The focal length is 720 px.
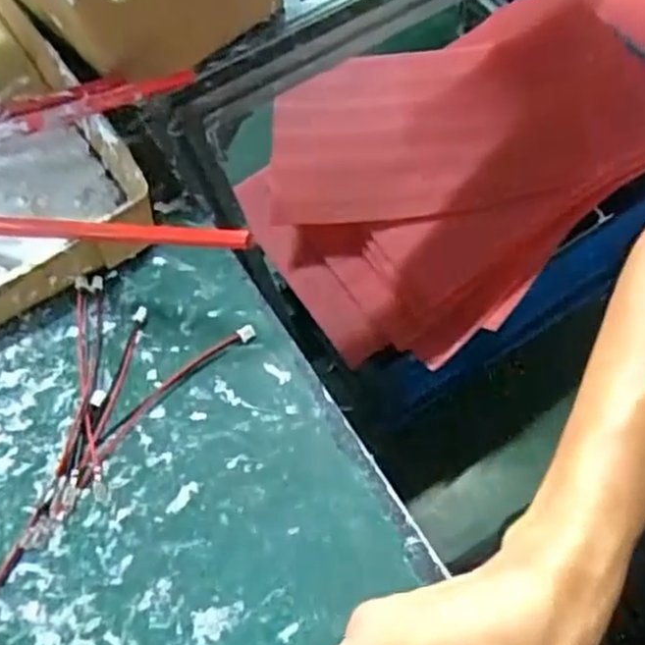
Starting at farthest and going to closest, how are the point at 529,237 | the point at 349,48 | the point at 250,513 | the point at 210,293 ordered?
1. the point at 529,237
2. the point at 349,48
3. the point at 210,293
4. the point at 250,513

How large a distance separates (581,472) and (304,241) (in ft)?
2.457

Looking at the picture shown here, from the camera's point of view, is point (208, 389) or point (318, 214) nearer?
point (208, 389)

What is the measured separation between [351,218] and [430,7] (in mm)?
442

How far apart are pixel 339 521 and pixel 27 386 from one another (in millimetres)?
194

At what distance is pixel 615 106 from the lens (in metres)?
1.008

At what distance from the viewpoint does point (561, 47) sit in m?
1.048

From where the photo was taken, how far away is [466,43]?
3.591 feet

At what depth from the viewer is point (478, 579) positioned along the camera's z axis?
27.8 cm

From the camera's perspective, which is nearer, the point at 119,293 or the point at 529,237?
the point at 119,293

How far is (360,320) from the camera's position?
3.190ft

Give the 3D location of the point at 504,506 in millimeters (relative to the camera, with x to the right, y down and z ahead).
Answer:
(287, 286, 1101)

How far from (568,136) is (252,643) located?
868 mm

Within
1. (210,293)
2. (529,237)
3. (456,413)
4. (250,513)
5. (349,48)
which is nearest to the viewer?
(250,513)

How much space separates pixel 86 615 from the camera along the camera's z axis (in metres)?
0.358

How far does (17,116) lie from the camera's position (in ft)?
1.614

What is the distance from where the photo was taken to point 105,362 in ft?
1.391

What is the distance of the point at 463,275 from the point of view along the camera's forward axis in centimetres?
91.6

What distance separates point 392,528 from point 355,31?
39.6cm

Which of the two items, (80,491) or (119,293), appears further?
(119,293)

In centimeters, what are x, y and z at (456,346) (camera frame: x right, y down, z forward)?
(16.8, 2.9, 87.9)

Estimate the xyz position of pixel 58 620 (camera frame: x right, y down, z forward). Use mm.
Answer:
(-123, 141, 360)

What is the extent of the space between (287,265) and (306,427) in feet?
2.122
